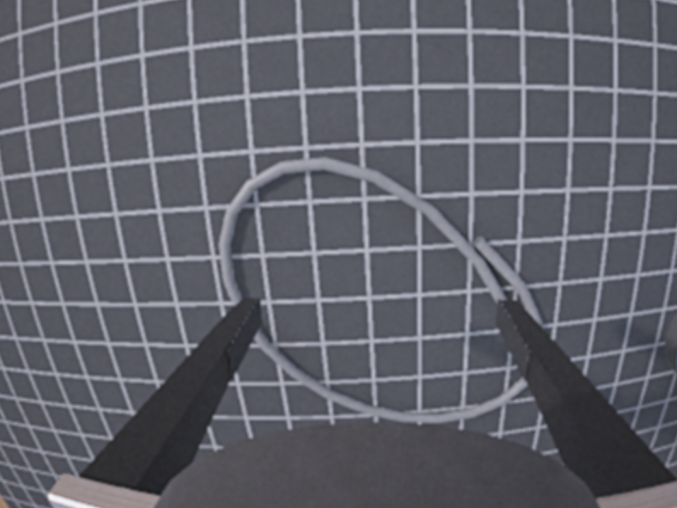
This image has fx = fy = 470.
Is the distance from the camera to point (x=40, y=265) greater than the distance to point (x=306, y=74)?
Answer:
Yep
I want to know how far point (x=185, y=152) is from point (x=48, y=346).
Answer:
14.7cm
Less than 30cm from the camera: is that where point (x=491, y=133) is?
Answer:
Yep
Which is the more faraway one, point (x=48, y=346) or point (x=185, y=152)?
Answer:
Point (x=48, y=346)
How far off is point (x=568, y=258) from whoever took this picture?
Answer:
20.6cm
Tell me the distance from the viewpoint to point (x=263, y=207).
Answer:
20.2cm
